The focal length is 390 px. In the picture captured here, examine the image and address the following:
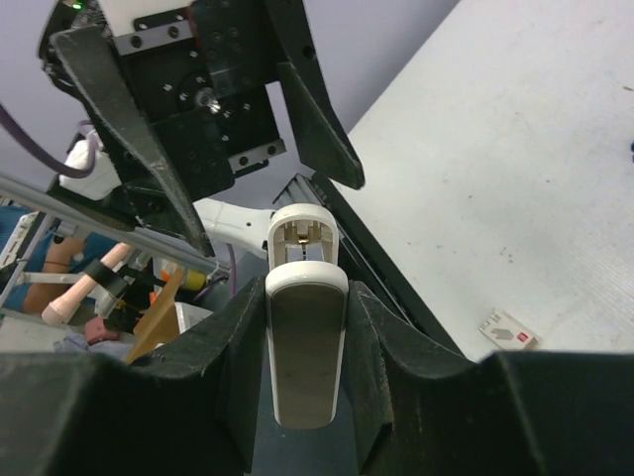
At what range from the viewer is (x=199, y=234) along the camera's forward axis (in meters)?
0.165

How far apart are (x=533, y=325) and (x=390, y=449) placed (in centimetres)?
41.3

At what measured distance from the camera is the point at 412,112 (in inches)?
27.23

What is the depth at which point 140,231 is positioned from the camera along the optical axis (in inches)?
31.91

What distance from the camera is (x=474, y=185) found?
0.541 m

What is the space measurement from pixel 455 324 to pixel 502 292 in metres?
0.069

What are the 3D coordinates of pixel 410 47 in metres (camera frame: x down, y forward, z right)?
(-0.394, 0.805, 0.199)

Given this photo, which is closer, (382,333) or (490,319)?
(382,333)

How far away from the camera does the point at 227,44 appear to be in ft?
0.703

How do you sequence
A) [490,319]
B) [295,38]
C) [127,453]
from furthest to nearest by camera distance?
[490,319] > [295,38] > [127,453]

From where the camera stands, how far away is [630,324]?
35.8 centimetres

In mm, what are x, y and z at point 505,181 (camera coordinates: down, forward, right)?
(-71, 508, 250)

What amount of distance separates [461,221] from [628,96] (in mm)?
229

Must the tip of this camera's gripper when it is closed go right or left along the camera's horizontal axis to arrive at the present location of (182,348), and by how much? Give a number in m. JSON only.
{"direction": "left", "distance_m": 0.024}

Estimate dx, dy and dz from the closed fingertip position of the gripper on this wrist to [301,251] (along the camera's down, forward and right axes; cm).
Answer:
(-1.3, 0.5, -0.2)

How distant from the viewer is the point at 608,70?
1.533 ft

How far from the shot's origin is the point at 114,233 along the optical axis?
78.6 centimetres

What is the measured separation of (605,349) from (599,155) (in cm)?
21.7

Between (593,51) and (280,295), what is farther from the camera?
(593,51)

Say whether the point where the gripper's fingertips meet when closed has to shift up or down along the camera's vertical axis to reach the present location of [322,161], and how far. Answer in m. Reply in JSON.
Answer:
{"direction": "up", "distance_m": 0.060}

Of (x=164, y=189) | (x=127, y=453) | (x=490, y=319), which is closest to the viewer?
(x=127, y=453)

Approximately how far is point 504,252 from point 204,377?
18.90 inches

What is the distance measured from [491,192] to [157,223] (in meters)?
0.447

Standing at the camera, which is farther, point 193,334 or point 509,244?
point 509,244

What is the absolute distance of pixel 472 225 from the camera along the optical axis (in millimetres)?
519

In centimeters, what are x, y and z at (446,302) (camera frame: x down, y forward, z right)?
(8.5, 50.0, 16.9)

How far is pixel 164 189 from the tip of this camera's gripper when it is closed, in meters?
0.078
